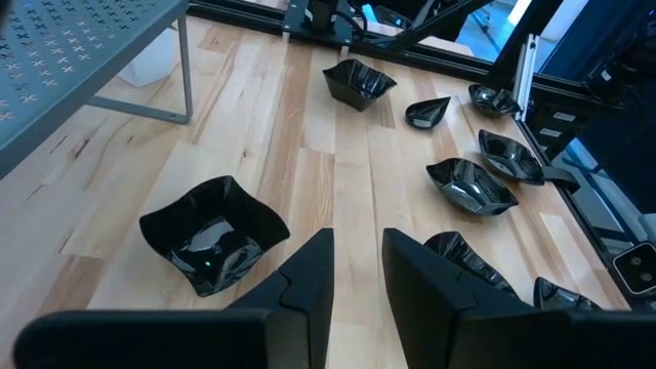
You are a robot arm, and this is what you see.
- Please estimate the fingertips' distance from the dark pointed plate seen at (469, 188).
A) 0.306m B) 0.603m C) 2.351m D) 1.191m
- A) 0.306m
